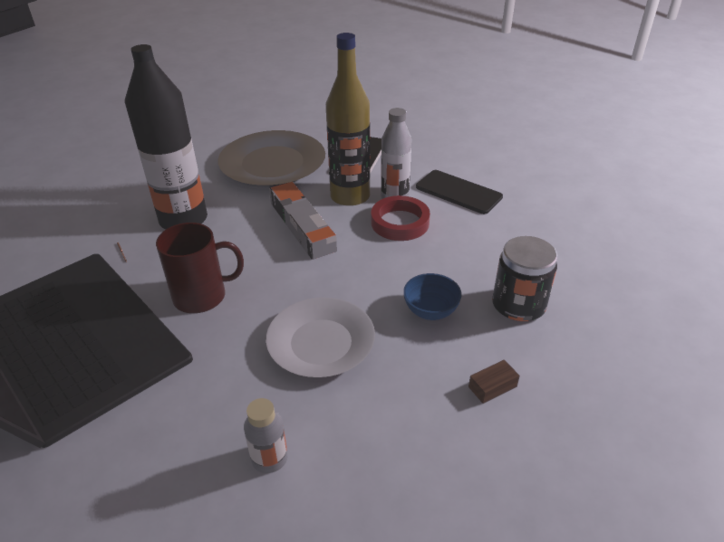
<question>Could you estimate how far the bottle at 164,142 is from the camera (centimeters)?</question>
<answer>Looks like 97.4 cm.</answer>
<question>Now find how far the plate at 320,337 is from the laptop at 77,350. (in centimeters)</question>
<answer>About 34.0 cm, straight-line.</answer>
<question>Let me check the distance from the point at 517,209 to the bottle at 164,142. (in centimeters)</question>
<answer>roughly 62.7 cm</answer>
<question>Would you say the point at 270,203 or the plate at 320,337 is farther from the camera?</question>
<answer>The point at 270,203, I'd say.</answer>
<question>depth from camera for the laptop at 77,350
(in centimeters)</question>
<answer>Close to 85.9 cm.</answer>
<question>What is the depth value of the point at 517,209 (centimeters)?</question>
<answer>It's 112.8 cm away.</answer>
